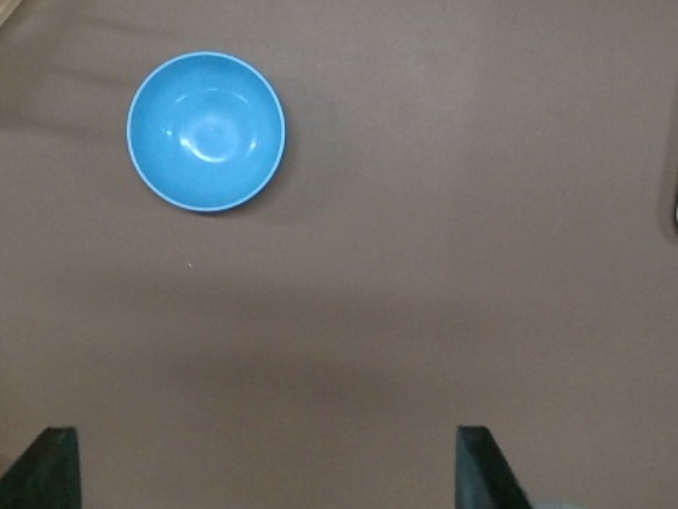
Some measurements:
The horizontal and vertical correction to target the plate at pixel (208, 124) is 82 mm to the left and 93 mm up.
